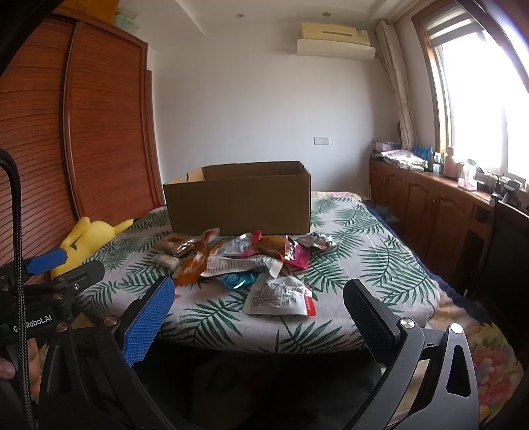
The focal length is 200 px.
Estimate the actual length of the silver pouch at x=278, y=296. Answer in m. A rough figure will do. Roughly 0.08 metres.
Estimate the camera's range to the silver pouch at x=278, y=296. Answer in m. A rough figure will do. Roughly 0.23 metres.
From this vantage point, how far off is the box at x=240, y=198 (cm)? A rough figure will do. Roughly 39 centimetres.
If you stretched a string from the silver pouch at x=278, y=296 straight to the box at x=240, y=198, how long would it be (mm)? Roughly 215 millimetres.
